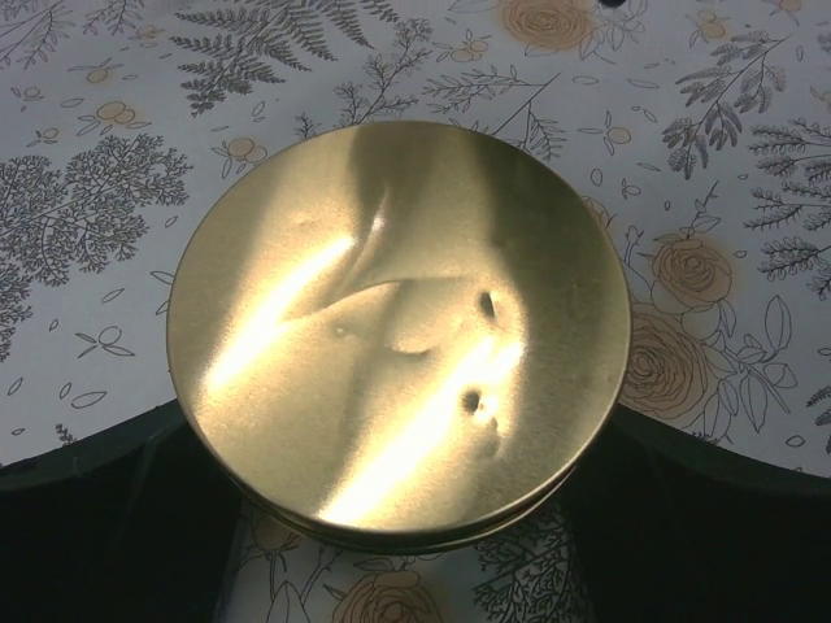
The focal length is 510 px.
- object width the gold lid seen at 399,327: 8.0 cm.
